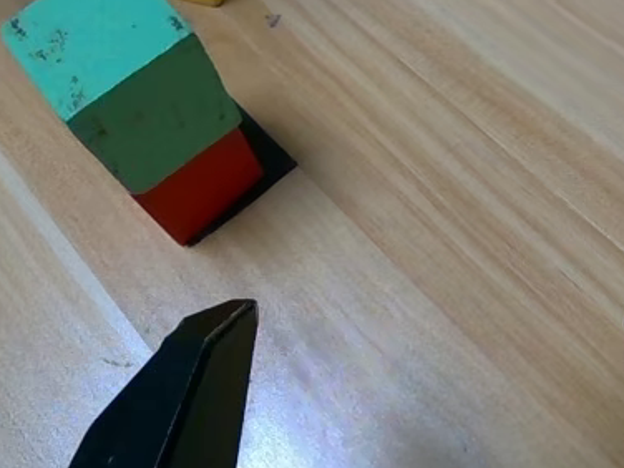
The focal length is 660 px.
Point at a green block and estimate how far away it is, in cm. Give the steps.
Pixel: (115, 60)
Opposite edges: (62, 117), (189, 25)
Apparent size = sqrt((189 - 62)^2 + (117 - 25)^2) = 157 px
True size: about 3.8 cm
Distance from the camera = focal length * true size / apparent size = 660 * 3.8 / 157 = 16.0 cm
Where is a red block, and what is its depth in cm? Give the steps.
Pixel: (188, 201)
Opposite edges: (157, 222), (253, 156)
Apparent size = sqrt((253 - 157)^2 + (222 - 156)^2) = 116 px
True size: about 3.8 cm
Distance from the camera = focal length * true size / apparent size = 660 * 3.8 / 116 = 21.6 cm
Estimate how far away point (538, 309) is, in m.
0.208
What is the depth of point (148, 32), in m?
0.163
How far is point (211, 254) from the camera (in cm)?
22.7
